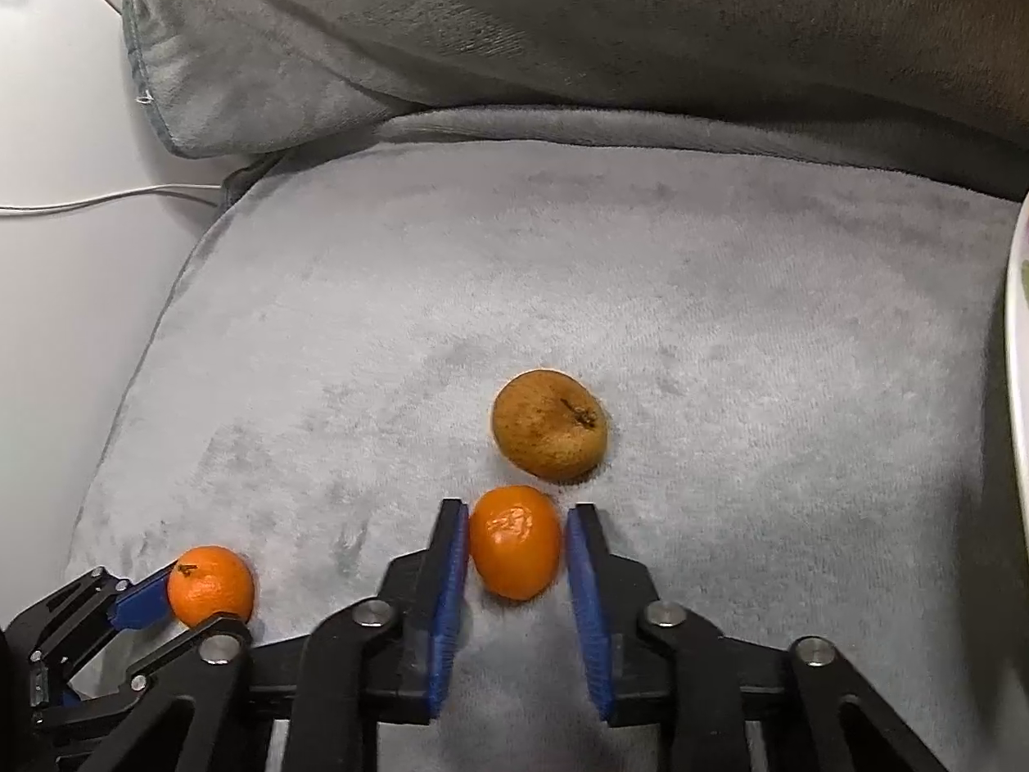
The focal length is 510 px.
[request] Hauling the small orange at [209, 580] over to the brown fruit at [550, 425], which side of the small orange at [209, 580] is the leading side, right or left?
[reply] right
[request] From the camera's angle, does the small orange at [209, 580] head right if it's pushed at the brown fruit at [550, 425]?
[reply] yes
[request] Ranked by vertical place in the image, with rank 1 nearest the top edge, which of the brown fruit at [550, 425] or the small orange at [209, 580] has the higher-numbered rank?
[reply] the small orange
